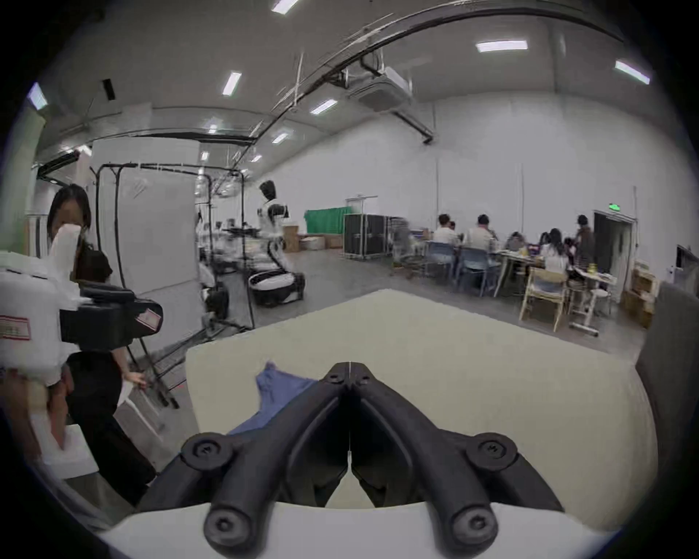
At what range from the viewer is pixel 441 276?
4.09 meters

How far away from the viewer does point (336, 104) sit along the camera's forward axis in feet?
18.02

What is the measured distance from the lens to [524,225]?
391.2 centimetres

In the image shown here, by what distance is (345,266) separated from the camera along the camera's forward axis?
5011 mm

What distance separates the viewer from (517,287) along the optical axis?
132.96 inches

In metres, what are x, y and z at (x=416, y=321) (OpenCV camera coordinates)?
(0.374, 0.230, 1.099)

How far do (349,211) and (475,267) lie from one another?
639.2 centimetres

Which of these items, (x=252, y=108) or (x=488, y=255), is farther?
(x=252, y=108)

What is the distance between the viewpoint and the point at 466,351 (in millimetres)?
791

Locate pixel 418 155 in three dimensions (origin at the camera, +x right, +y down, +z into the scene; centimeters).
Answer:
(222.5, -399.0, 567.3)

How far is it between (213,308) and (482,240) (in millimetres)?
3496

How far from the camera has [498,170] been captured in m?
4.05

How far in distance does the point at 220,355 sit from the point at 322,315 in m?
0.60

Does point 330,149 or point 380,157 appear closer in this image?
point 380,157

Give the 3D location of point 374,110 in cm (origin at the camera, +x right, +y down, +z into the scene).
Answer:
(45.9, -315.8, 299.3)

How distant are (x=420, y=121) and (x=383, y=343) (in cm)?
735.6

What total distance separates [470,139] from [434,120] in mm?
1420

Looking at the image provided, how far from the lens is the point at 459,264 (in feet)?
9.40

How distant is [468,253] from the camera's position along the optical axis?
2665 millimetres

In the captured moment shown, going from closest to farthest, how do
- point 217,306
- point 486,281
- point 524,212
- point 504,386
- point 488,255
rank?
point 504,386 → point 217,306 → point 488,255 → point 486,281 → point 524,212

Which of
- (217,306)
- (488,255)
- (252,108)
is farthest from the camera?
(252,108)

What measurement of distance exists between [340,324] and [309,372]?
1.329 feet

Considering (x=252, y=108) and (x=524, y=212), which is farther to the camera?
(x=252, y=108)
